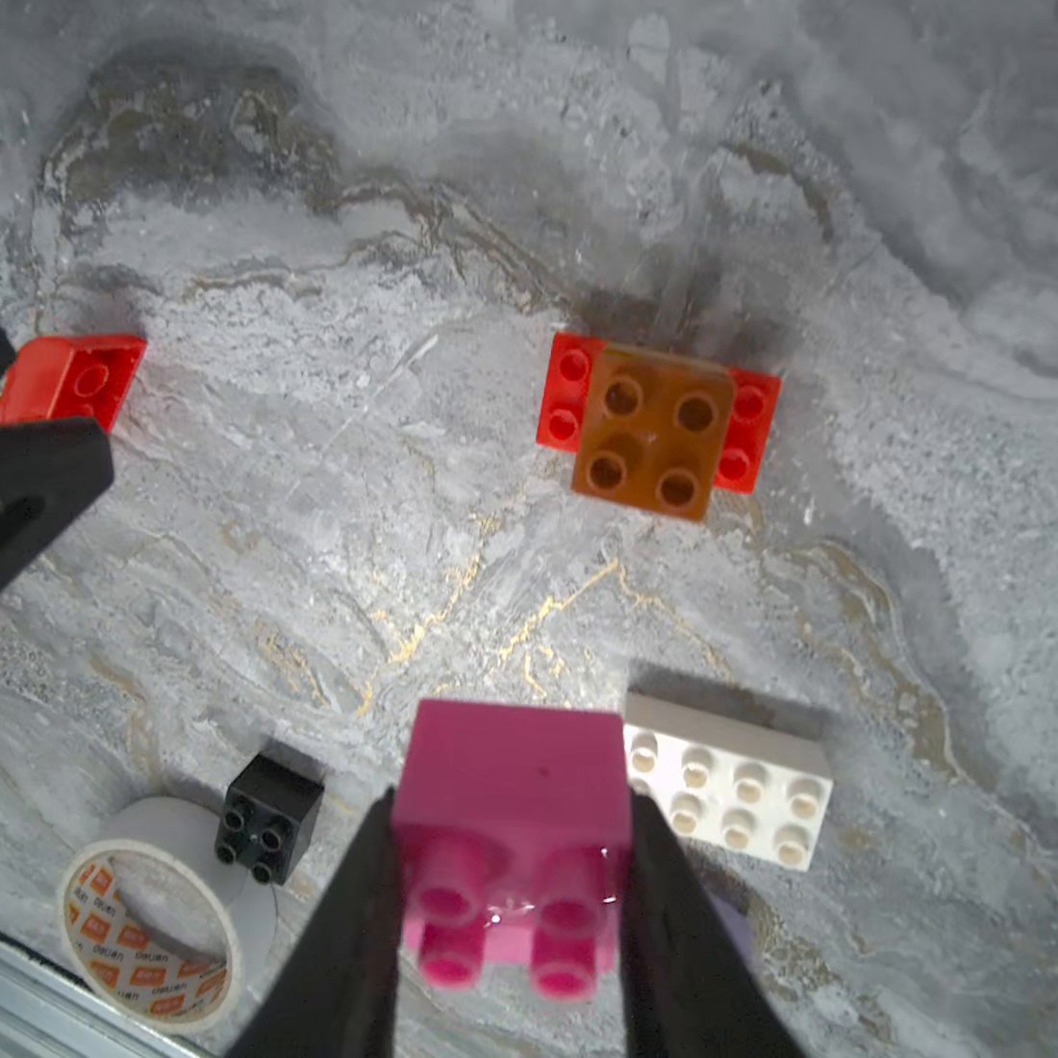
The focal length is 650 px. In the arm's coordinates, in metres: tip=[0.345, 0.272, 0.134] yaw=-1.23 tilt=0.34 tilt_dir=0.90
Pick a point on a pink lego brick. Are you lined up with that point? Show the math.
Pink lego brick: pixel (514, 833)
Where the gripper would land: (523, 836)
Gap right in the picture ~ 0.000 m
Gap up in the picture ~ 0.007 m
Picture right, in the arm's axes = (cos(yaw), sin(yaw)) = (cos(-1.23), sin(-1.23)) = (0.334, -0.942)
Picture up, in the arm's axes = (-sin(yaw), cos(yaw)) = (0.942, 0.334)
Move = gap right * picture right + gap up * picture up = 0.000 * (0.334, -0.942) + 0.007 * (0.942, 0.334) = (0.007, 0.002) m
Goal = tip + move = (0.345, 0.272) + (0.007, 0.002) = (0.352, 0.274) m
Length of the move = sqrt(0.007**2 + 0.002**2) = 0.007 m
Lined up (within 0.02 m)? 0.007 < 0.02, so yes
